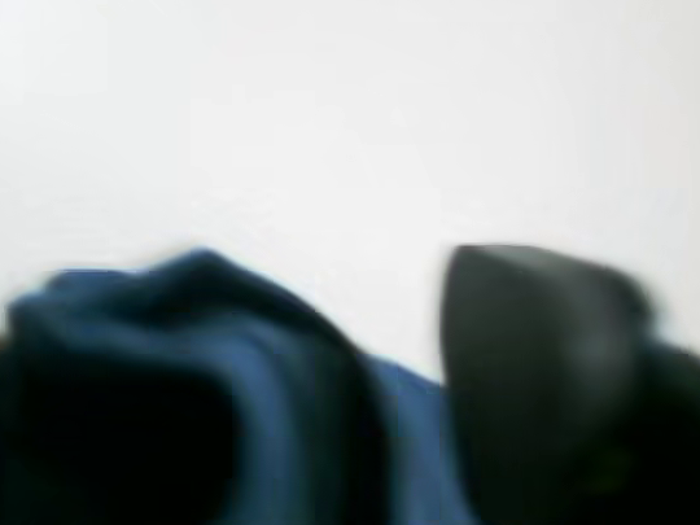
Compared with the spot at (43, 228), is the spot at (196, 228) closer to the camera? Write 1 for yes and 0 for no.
0
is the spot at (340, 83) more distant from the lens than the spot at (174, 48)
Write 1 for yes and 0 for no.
1
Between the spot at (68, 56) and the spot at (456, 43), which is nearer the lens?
the spot at (68, 56)
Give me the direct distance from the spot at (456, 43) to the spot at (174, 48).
around 11.3 cm
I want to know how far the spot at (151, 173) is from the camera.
around 15.1 cm
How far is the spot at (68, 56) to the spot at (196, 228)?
around 4.7 cm
